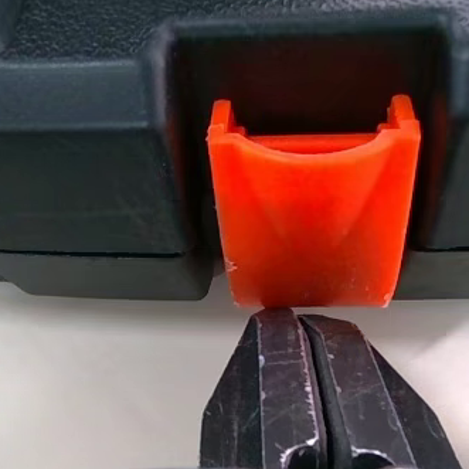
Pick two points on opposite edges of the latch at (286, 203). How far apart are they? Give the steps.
Actual size ≈ 2.6 cm
Opposite edges: (216, 205), (413, 200)
Size in the image = √((413 − 216)² + (205 − 200)²) = 197 px
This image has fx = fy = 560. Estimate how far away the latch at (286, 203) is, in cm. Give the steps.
Distance from the camera = focal length × actual size ÷ size in the image = 560 × 2.6 ÷ 197 = 7.4 cm
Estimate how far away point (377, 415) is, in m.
0.068
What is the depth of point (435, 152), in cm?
7.1
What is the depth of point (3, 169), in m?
0.075
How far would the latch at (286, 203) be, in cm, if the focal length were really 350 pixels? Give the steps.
Distance from the camera = focal length × actual size ÷ size in the image = 350 × 2.6 ÷ 197 = 4.6 cm
